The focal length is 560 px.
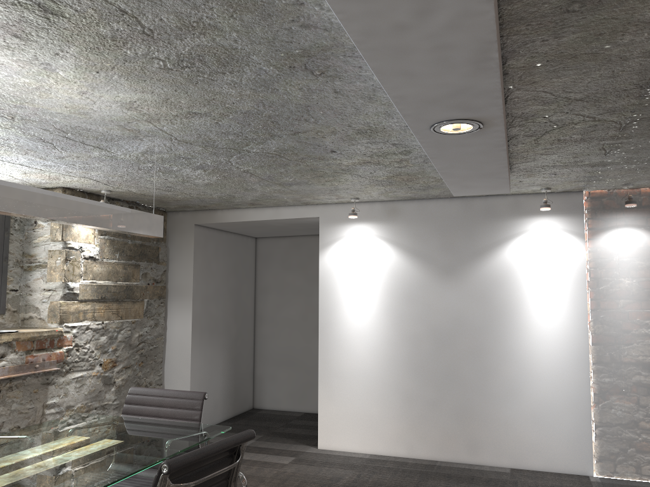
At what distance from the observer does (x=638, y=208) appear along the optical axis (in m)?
2.40

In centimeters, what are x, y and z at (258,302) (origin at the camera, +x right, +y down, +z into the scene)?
(-80, 70, 669)

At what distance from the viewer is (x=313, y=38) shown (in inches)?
70.2

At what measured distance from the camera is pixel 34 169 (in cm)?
371

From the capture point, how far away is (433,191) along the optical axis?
444 centimetres

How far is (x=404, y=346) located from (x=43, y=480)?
325cm

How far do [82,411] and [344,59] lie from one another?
12.1 ft

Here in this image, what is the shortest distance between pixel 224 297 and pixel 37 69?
13.6ft

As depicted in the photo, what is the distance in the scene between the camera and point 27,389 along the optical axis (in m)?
3.93

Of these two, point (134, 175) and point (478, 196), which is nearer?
point (134, 175)

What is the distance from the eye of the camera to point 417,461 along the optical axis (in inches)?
178

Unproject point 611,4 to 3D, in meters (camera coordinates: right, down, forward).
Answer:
(0.80, -0.67, 1.57)

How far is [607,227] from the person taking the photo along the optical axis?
3.26m

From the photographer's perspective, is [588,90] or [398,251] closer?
[588,90]

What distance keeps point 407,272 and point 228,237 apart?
2238mm

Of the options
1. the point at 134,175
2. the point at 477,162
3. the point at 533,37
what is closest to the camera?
the point at 533,37

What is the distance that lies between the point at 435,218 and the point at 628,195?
7.12 ft

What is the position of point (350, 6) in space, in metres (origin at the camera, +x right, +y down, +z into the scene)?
(0.06, -0.56, 1.32)

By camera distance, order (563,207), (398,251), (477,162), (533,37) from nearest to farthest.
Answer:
1. (533,37)
2. (477,162)
3. (563,207)
4. (398,251)

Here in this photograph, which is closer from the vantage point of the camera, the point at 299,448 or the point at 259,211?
the point at 299,448

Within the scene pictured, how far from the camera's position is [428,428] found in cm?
460

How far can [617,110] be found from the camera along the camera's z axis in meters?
2.46

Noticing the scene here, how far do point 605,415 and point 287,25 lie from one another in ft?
10.3
